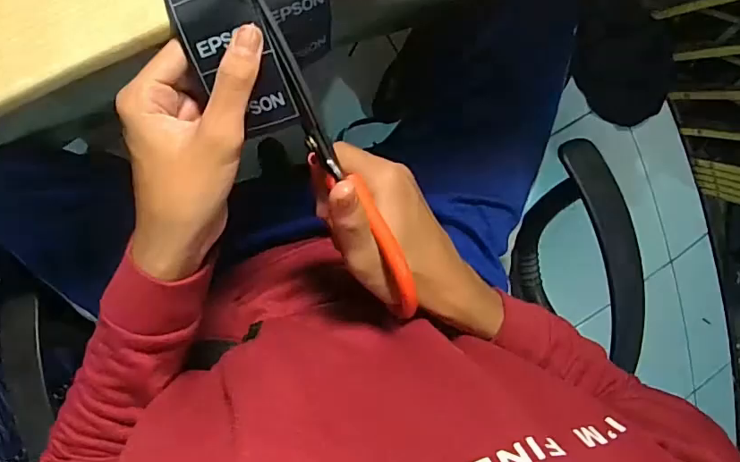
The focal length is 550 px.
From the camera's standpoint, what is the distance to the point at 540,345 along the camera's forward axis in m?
0.345

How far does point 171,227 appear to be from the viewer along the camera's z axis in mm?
261

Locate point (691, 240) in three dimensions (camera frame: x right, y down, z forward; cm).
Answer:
(76.2, 2.5, 112.4)

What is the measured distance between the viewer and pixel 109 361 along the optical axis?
0.293m

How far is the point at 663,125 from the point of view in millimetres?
1079

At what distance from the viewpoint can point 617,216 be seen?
1.663ft

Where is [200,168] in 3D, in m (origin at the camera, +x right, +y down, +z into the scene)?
(-0.081, -0.031, 0.256)

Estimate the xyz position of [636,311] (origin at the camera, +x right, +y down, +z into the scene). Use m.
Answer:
(0.281, 0.082, 0.519)

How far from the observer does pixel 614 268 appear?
0.496m

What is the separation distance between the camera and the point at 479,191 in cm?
55.0

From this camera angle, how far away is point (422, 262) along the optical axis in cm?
31.8

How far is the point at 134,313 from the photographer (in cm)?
28.1
